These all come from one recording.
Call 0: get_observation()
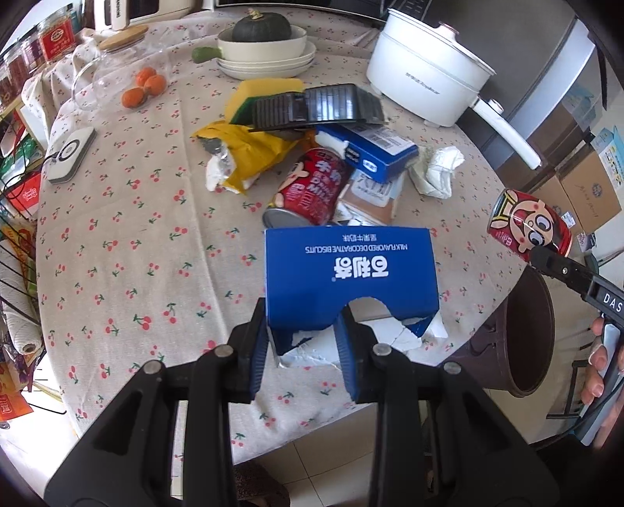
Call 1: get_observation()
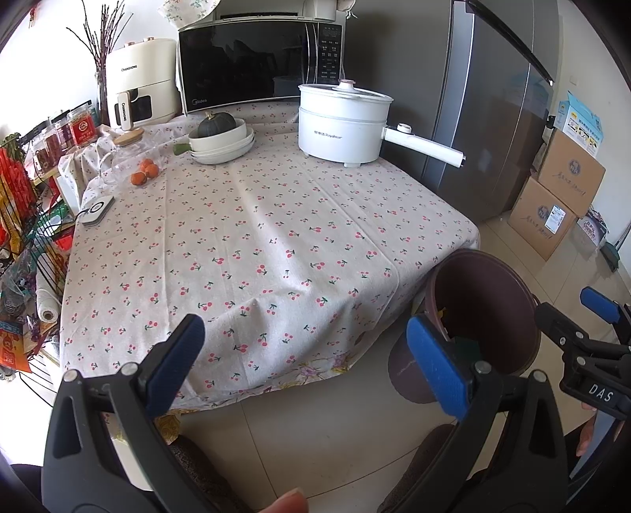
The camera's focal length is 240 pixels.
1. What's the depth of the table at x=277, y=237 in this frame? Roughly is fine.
34 cm
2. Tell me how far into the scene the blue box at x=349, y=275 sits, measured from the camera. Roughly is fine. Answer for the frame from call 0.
11 cm
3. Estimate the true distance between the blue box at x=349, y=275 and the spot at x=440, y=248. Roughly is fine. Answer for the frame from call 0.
18 cm
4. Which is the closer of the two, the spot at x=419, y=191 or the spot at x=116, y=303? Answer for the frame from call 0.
the spot at x=116, y=303
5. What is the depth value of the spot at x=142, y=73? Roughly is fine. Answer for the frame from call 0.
26 cm
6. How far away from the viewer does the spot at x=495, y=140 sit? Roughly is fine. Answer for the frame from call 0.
41 cm
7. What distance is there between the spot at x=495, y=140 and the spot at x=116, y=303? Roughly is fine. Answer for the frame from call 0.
77 cm
